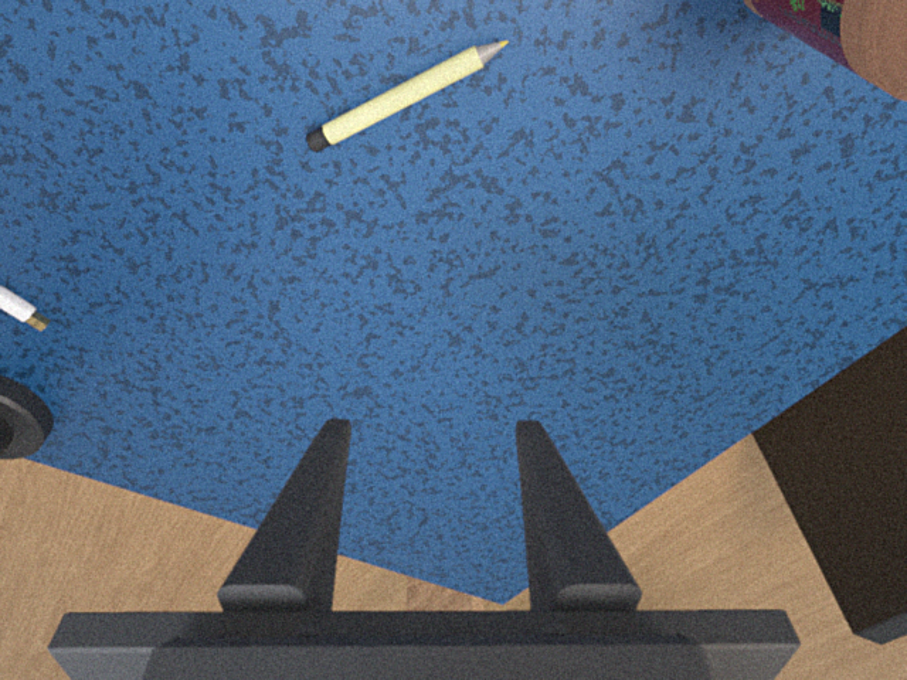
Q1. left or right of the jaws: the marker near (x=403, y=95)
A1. Left

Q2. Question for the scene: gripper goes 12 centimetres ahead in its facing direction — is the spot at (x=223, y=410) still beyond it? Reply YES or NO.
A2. YES

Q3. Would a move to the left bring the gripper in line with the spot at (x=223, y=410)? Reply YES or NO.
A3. YES

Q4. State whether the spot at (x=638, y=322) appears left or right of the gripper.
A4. Right

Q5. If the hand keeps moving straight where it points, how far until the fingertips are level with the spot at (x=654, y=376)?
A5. Roughly 26.7 centimetres

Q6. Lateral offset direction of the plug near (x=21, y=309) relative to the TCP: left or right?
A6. Left

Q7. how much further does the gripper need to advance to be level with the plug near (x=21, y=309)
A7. Roughly 25.7 centimetres

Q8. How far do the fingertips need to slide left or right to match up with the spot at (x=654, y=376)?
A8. Right 17.0 centimetres

